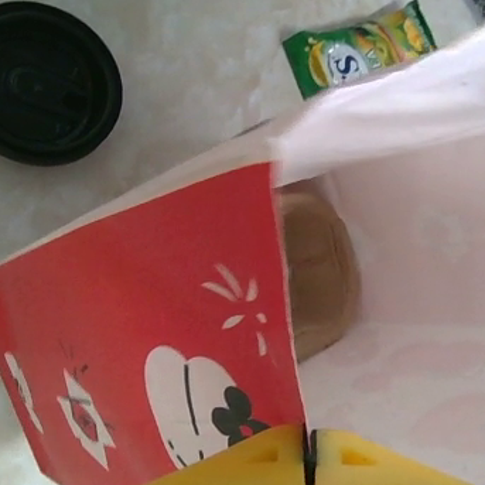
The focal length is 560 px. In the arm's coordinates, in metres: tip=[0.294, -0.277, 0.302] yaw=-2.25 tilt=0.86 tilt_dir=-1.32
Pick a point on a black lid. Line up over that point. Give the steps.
Black lid: at (36, 82)
Where the gripper would land: (224, 435)
Offset right in the image ~ -0.021 m
Offset up in the image ~ 0.176 m
Image right, in the arm's axes = (cos(yaw), sin(yaw)) = (cos(-2.25), sin(-2.25)) = (-0.628, -0.778)
Image up, in the arm's axes = (-sin(yaw), cos(yaw)) = (0.778, -0.628)
Move = offset right * image right + offset up * image up = -0.021 * (-0.628, -0.778) + 0.176 * (0.778, -0.628) = (0.150, -0.094) m
New position = tip + move = (0.294, -0.277) + (0.150, -0.094) = (0.444, -0.371) m
Length of the move = sqrt(0.150**2 + (-0.094)**2) = 0.177 m
Lined up to begin with (within 0.02 m)? 0.177 >= 0.02, so no
